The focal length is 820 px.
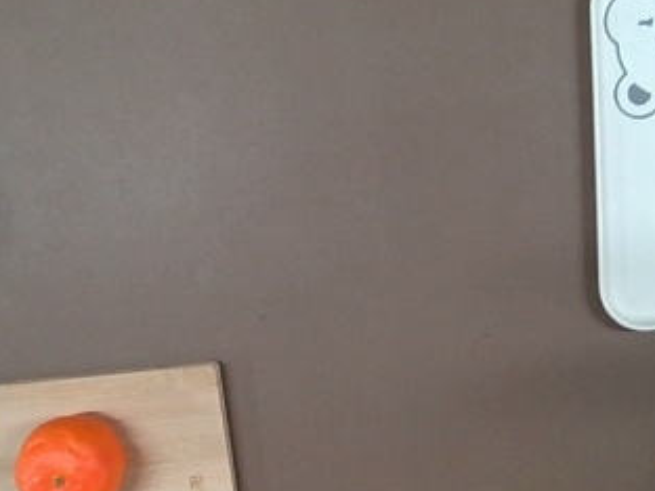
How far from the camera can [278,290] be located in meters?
0.613

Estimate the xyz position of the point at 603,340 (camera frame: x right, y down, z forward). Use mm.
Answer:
(209, 72, 599)

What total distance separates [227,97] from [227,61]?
0.083ft

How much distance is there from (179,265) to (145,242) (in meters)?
0.030

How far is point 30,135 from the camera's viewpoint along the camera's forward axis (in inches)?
24.37

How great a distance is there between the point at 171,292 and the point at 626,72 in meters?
0.371

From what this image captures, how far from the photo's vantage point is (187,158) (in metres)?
0.612

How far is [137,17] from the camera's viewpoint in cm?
60.9

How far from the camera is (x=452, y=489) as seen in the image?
0.613 metres

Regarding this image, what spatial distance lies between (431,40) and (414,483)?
33.1cm

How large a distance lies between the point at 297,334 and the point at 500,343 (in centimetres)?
15.4

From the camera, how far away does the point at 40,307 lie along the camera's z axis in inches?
24.62

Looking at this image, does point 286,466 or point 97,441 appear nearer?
point 97,441

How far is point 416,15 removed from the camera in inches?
23.47

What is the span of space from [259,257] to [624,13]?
1.038ft

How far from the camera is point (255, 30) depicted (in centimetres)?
60.4

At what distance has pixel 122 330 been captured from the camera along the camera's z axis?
62.2 centimetres

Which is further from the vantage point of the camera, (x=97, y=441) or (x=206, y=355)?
(x=206, y=355)

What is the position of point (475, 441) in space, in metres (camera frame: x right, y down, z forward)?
(0.114, 0.151, 0.609)

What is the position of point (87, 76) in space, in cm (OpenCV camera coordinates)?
(-17.4, -12.1, 61.4)

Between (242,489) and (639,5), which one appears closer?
(639,5)
